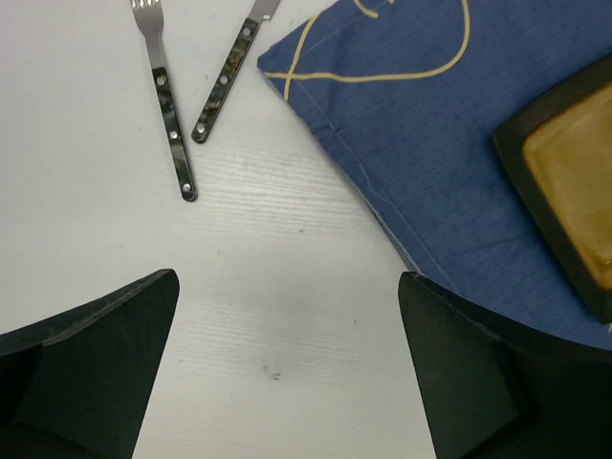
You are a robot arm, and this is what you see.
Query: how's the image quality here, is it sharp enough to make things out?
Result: it's a bit soft and grainy, but the main things are still easy to make out.
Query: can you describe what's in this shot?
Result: a fork and a knife with dark riveted handles lie on a pale tabletop near the top left. on the right there's a blue cloth with yellow line markings, with a dark-rimmed, tan-coloured tray or dish on it. two dark gripper fingers come in from the bottom corners.
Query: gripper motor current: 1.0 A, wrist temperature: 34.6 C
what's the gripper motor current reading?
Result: 1.0 A
Query: Tell me how far into the scene the fork seen at x=171, y=115 sits, measured from the camera.
Result: 313 mm
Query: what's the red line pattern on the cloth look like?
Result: the lines are yellow, not red, and they're curved and crossing
Query: Could you check if the knife seen at x=228, y=82 is closer to the camera than 400 mm? True or false?
Result: True
